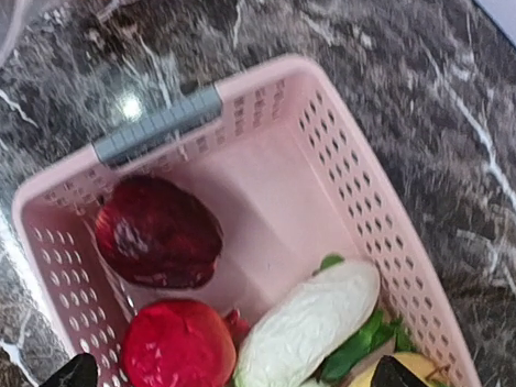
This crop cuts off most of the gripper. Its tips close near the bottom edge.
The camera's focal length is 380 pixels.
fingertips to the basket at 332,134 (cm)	18
